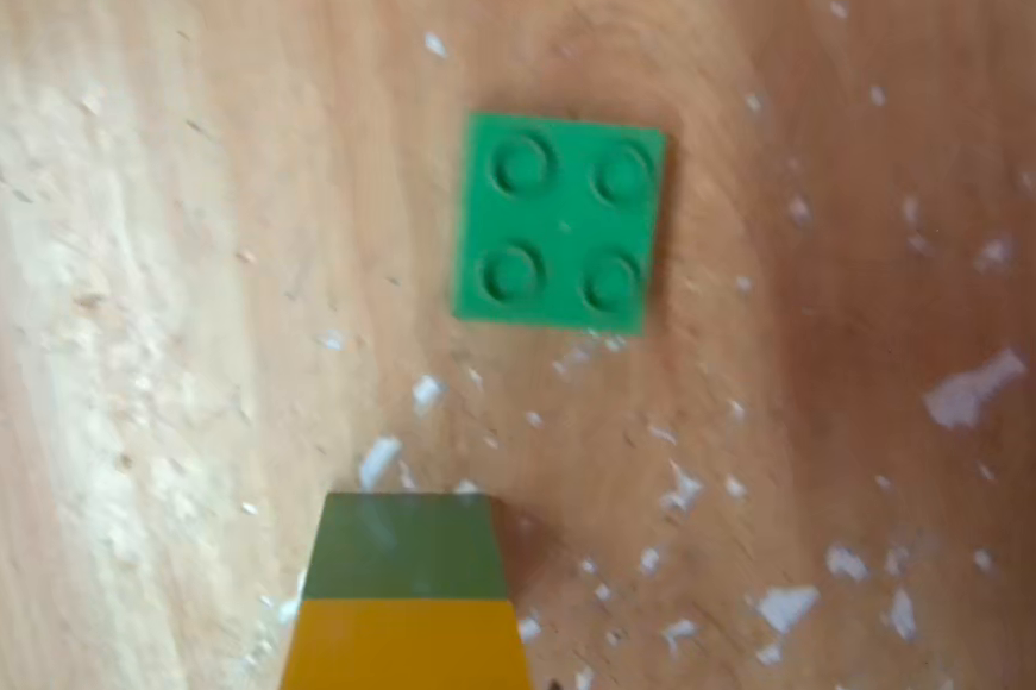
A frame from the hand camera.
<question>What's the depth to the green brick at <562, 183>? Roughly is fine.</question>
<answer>roughly 13 cm</answer>
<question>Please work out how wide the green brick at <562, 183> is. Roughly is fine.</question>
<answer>roughly 3 cm</answer>
